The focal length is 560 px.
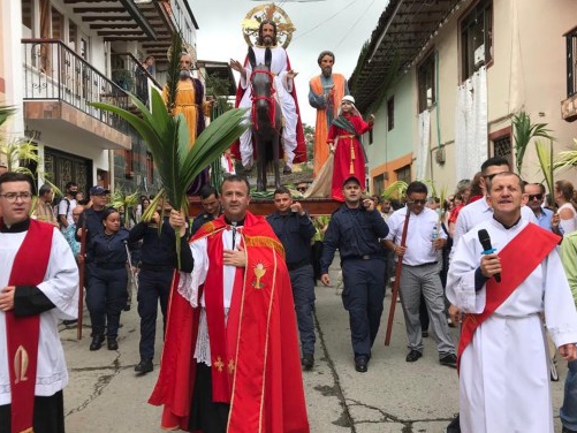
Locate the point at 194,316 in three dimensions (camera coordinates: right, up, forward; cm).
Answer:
(-68, -72, 406)

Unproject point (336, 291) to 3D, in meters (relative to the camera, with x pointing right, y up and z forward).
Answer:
(0.94, -1.47, 10.91)

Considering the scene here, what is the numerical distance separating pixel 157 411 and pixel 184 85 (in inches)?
202

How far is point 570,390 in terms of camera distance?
148 inches

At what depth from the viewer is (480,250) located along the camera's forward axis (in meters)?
3.31

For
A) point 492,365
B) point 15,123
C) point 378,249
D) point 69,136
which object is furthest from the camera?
point 69,136

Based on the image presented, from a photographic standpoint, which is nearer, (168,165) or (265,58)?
(168,165)

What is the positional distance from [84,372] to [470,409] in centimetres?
429

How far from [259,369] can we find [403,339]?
3.83 meters

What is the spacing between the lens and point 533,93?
10497mm

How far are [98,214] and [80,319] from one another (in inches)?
52.4

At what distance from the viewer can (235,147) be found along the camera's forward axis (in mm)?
8114

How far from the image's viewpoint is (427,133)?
53.8ft

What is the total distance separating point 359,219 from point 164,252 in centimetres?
213

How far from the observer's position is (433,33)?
15269mm

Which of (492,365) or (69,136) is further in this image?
(69,136)

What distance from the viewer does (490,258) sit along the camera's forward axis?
3039 mm

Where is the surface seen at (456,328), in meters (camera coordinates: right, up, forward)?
(2.28, -1.52, 7.56)

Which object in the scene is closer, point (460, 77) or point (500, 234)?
point (500, 234)

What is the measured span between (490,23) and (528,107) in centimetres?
242

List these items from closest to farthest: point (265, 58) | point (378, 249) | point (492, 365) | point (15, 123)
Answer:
point (492, 365)
point (378, 249)
point (265, 58)
point (15, 123)

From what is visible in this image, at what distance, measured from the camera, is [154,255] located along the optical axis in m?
5.99

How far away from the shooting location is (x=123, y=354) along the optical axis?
673 cm
